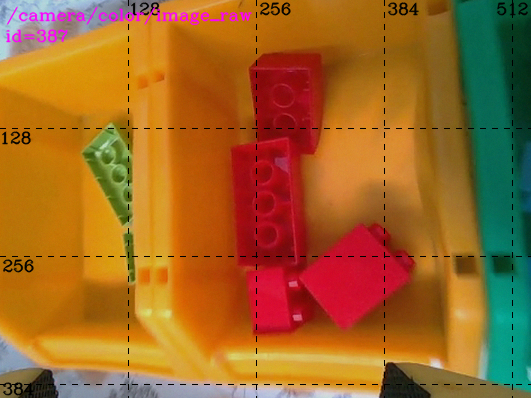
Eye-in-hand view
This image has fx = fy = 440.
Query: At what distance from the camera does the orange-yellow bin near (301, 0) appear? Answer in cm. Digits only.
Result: 18.3
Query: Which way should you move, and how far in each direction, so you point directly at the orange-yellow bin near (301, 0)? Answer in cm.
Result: right by 3.6, up by 7.7
